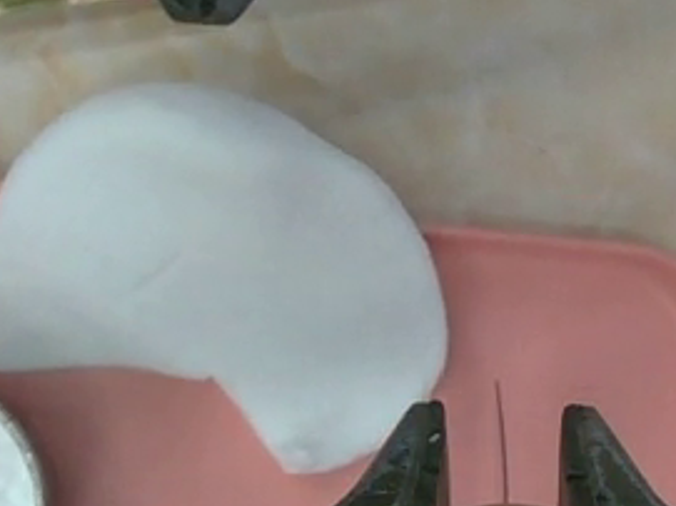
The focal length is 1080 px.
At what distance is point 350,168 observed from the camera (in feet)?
0.928

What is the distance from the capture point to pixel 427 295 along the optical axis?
0.302m

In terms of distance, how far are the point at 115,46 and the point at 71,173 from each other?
2.12 inches

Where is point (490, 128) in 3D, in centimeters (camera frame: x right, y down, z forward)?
(4.7, -3.8, 32.5)

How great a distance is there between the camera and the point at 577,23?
0.331 m

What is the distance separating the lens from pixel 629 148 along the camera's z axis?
1.083 feet

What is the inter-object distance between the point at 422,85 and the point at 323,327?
0.080 meters

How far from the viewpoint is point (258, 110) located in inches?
10.88

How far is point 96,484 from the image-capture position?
299 mm

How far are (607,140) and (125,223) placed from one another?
0.147 metres

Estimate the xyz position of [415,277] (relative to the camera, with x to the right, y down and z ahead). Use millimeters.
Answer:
(22, 7, 299)

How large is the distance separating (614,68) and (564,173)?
3.8 centimetres

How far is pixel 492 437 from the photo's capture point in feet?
1.034

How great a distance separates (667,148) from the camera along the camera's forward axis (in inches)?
13.07

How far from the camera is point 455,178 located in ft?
1.057

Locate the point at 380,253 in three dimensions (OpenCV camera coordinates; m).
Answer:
(0.012, 0.000, 0.293)
